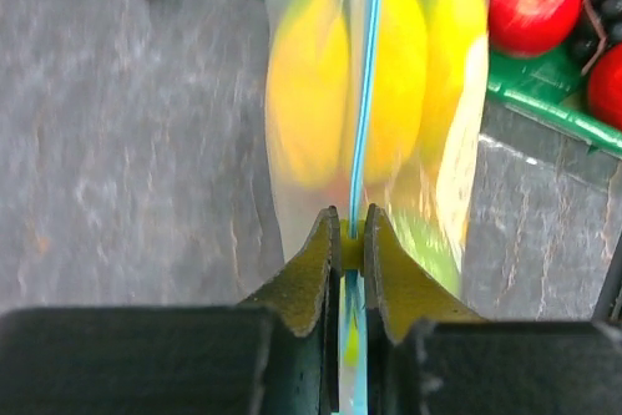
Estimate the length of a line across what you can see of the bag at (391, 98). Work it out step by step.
Physical size ≈ 9.7 cm
Endpoints: (266, 82), (481, 111)
Size in the image = √((481 - 266)² + (111 - 82)²) = 217 px
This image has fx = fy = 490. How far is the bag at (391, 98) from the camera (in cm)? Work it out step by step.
Depth = focal length × physical size / size in the image = 490 × 9.7 / 217 = 21.9 cm
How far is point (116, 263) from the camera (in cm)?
40.8
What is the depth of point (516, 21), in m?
0.334
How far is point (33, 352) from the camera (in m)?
0.032
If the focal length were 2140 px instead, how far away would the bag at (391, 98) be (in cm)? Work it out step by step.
Depth = focal length × physical size / size in the image = 2140 × 9.7 / 217 = 95.7 cm
